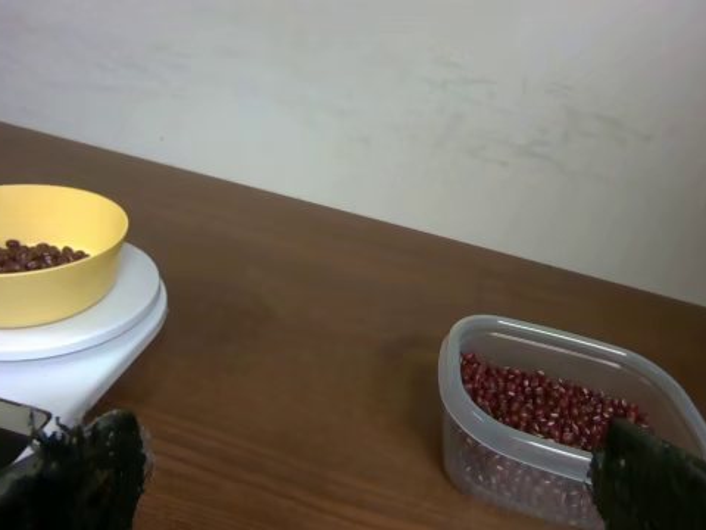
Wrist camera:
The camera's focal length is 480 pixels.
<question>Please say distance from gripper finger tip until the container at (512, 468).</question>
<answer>Around 20 centimeters.</answer>
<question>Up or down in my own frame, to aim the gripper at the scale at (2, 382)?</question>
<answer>Down.</answer>
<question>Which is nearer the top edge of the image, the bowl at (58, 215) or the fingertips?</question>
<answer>The bowl at (58, 215).</answer>
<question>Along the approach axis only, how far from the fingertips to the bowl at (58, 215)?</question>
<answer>Around 25 centimeters.</answer>
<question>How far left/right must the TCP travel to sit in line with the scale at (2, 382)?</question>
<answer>Left 21 centimeters.</answer>
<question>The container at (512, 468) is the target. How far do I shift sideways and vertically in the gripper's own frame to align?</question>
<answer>Right 7 centimeters / down 14 centimeters.</answer>
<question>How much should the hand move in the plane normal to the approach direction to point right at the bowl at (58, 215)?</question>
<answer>Left 23 centimeters / down 4 centimeters.</answer>
